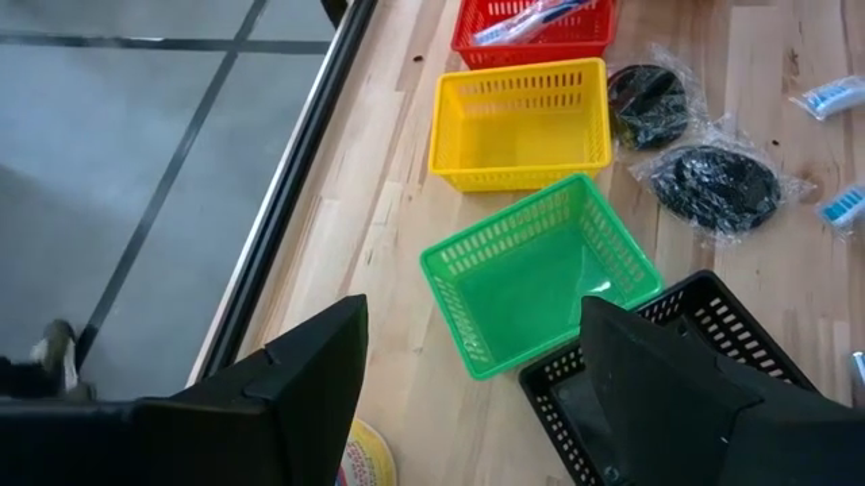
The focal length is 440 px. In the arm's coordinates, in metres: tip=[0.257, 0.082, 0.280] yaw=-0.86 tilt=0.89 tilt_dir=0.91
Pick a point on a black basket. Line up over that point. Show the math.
Black basket: pixel (698, 305)
Spot straight below the gripper: (533, 441)
Offset right in the picture ≈ 0.130 m
Offset up in the picture ≈ 0.086 m
Picture right, in the arm's axes = (cos(yaw), sin(yaw)) = (cos(-0.86), sin(-0.86)) = (0.652, -0.758)
Picture up, in the arm's axes = (-sin(yaw), cos(yaw)) = (0.758, 0.652)
Move = offset right · picture right + offset up · picture up = 0.130 · (0.652, -0.758) + 0.086 · (0.758, 0.652) = (0.150, -0.042) m
Target = tip + move = (0.257, 0.082) + (0.150, -0.042) = (0.407, 0.040) m
Distance to move = √(0.150² + (-0.042)²) = 0.156 m
Lined up already (within 0.02 m)? 0.156 ≥ 0.02, so no
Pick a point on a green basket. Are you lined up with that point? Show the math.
Green basket: pixel (550, 251)
Spot straight below the gripper: (533, 441)
Offset right in the picture ≈ 0.032 m
Offset up in the picture ≈ 0.152 m
Picture right, in the arm's axes = (cos(yaw), sin(yaw)) = (cos(-0.86), sin(-0.86)) = (0.652, -0.758)
Picture up, in the arm's axes = (-sin(yaw), cos(yaw)) = (0.758, 0.652)
Move = offset right · picture right + offset up · picture up = 0.032 · (0.652, -0.758) + 0.152 · (0.758, 0.652) = (0.136, 0.075) m
Target = tip + move = (0.257, 0.082) + (0.136, 0.075) = (0.393, 0.157) m
Distance to move = √(0.136² + 0.075²) = 0.155 m
Lined up (within 0.02 m)? 0.155 ≥ 0.02, so no
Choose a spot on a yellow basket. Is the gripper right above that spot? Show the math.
Yellow basket: pixel (521, 122)
Spot straight below the gripper: (533, 441)
Offset right in the picture ≈ 0.020 m (measured parallel to the ground, though from here the point appears left of the landing spot)
Offset up in the picture ≈ 0.295 m
Picture right, in the arm's axes = (cos(yaw), sin(yaw)) = (cos(-0.86), sin(-0.86)) = (0.652, -0.758)
Picture up, in the arm's axes = (-sin(yaw), cos(yaw)) = (0.758, 0.652)
Move = offset right · picture right + offset up · picture up = 0.020 · (0.652, -0.758) + 0.295 · (0.758, 0.652) = (0.237, 0.177) m
Target = tip + move = (0.257, 0.082) + (0.237, 0.177) = (0.494, 0.259) m
Distance to move = √(0.237² + 0.177²) = 0.296 m
Lined up (within 0.02 m)? 0.296 ≥ 0.02, so no
